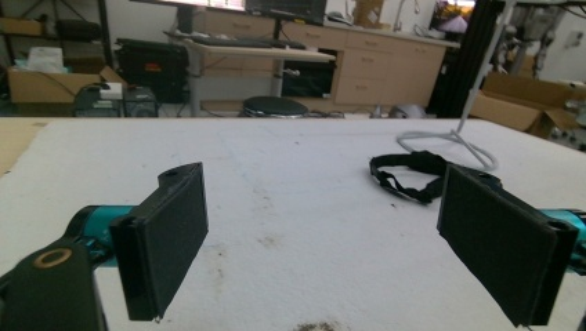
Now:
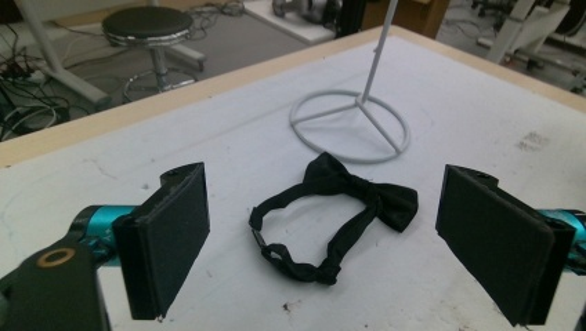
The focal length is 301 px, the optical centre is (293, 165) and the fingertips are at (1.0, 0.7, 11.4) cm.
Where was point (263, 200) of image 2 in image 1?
[379, 155]
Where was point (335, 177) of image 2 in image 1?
[433, 159]
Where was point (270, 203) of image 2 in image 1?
[383, 159]
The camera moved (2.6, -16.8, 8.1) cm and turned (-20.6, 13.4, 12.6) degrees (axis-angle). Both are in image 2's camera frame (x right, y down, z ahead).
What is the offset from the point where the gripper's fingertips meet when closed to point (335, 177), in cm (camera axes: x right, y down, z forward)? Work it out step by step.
In image 1: (433, 159)
Lens distortion: small
With the camera's turn undone = (433, 159) rotated by (20.6, -13.4, -12.6) degrees = (346, 26)
Disparity in y = 26 - 177 = -151 px
Pixels from centre = 26 - 165 = -139 px
Depth = (focal length * move down - pixels from centre * move ahead) / disparity = (301 * (-16.8) - (-139) * 8.1) / (-151) = (-5056.8 - (-1125.9)) / (-151) = -3930.9 / (-151) = 26.0 cm
Right of the camera = (x - centre x) * depth / focal length = (335 - 293) * 26.0 / 301 = 3.6 cm
Down from the camera = (y - centre y) * depth / focal length = (177 - 165) * 26.0 / 301 = 1.0 cm
Offset = (right, down, depth) - fingertips = (3.6, 1.0, 26.0) - (1.0, 0.7, 11.4) = (2.6, 0.3, 14.6) cm
Between the fingers? no
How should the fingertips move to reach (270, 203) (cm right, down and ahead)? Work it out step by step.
In image 1: (383, 159)
Lens distortion: small
With the camera's turn undone = (383, 159) rotated by (20.6, -13.4, -12.6) degrees = (298, 35)
Disparity in y = 35 - 203 = -168 px
Pixels from centre = 35 - 165 = -130 px
Depth = (focal length * move down - pixels from centre * move ahead) / disparity = (301 * (-16.8) - (-130) * 8.1) / (-168) = (-5056.8 - (-1053)) / (-168) = -4003.8 / (-168) = 23.8 cm
Right of the camera = (x - centre x) * depth / focal length = (270 - 293) * 23.8 / 301 = -1.8 cm
Down from the camera = (y - centre y) * depth / focal length = (203 - 165) * 23.8 / 301 = 3.0 cm
Offset = (right, down, depth) - fingertips = (-1.8, 3.0, 23.8) - (1.0, 0.7, 11.4) = (-2.8, 2.3, 12.4) cm
Between the fingers? no
